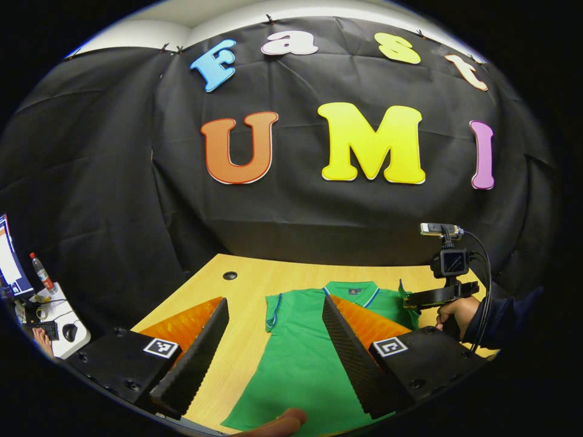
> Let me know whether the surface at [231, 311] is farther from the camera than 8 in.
yes
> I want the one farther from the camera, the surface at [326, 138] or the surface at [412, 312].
the surface at [326, 138]
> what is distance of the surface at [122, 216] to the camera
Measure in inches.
22 in
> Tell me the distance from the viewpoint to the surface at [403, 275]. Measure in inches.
23 in
